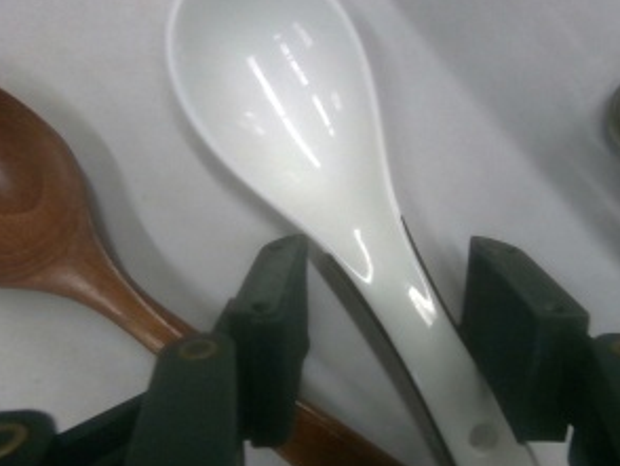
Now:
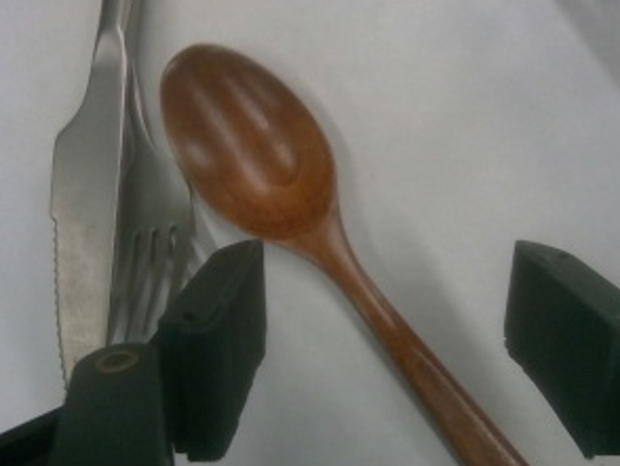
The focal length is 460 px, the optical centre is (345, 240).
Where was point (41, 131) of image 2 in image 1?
out of view
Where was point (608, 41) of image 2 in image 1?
[432, 10]
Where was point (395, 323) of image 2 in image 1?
hidden
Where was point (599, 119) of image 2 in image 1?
[427, 104]
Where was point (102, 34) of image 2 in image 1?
out of view
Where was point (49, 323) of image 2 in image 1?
out of view
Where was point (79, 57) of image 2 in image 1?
out of view
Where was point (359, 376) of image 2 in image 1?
hidden
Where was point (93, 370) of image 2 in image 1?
on the gripper
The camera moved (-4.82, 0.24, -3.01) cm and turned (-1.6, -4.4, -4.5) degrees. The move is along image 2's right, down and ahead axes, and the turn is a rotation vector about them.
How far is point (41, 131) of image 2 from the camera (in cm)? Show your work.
In image 1: out of view, so can't triangulate
Depth ≈ 15.4 cm
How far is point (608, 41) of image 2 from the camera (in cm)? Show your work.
In image 1: (432, 10)
Lens distortion: small
Corrected for the turn = (432, 10) rotated by (1.6, 4.4, 4.5) degrees = (490, -2)
Disparity in x = 490 - 608 = -118 px
Pixels from centre = 490 - 345 = 145 px
Depth = (focal length × move right - pixels from centre × move ahead) / disparity = (460 × (-4.82) - 145 × (-3.01)) / (-118) = (-2217.2 - (-436.45)) / (-118) = -1780.75 / (-118) = 15.1 cm
